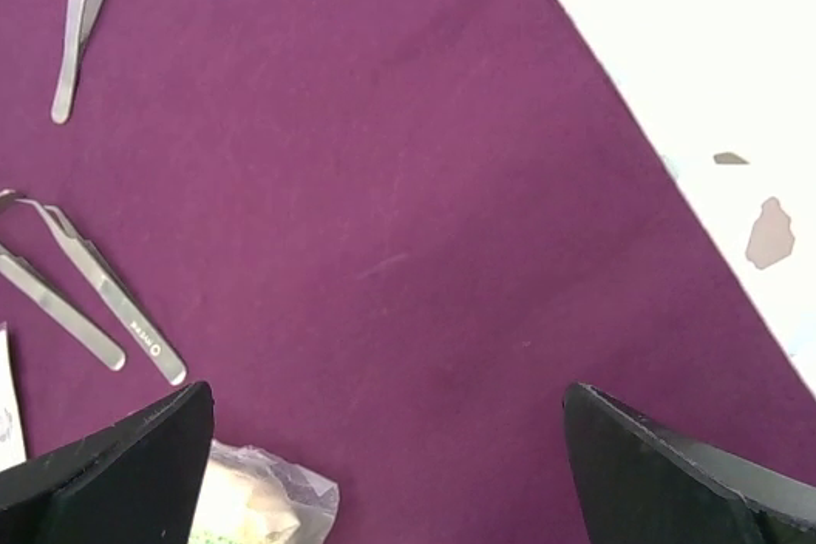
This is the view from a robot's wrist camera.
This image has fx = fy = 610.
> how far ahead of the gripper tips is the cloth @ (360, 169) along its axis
4.3 in.
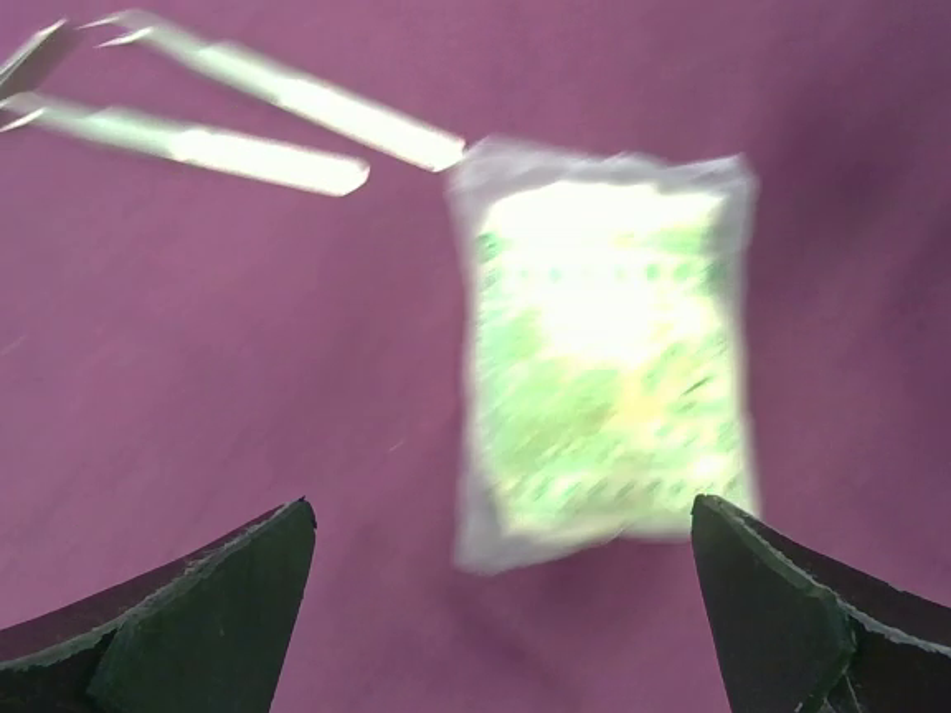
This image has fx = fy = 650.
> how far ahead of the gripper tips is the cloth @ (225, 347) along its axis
2.9 in.
